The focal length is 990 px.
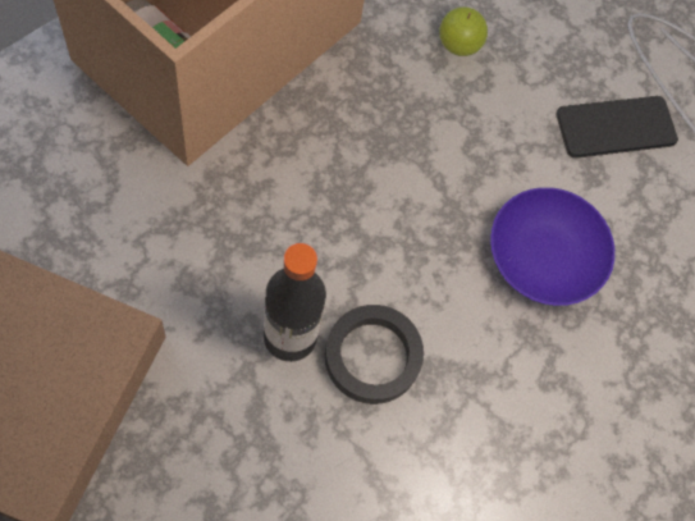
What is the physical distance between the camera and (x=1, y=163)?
1.16 meters

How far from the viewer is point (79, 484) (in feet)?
3.27

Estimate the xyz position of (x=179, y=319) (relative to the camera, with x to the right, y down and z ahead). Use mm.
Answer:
(-185, 65, 1107)

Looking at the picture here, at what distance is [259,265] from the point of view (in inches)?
44.87

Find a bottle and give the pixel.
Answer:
[293,305]

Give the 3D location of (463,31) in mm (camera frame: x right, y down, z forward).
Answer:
(144, -284, 1224)

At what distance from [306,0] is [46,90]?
1.100 feet

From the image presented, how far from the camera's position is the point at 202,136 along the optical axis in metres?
1.15

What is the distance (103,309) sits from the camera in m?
1.04

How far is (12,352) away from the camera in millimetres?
1014

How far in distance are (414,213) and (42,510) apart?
1.714ft

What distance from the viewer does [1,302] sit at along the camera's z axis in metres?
1.03

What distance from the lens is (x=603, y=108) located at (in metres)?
1.25

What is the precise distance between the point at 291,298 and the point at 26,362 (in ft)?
0.93

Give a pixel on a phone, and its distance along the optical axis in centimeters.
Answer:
(616,127), 124.6 centimeters
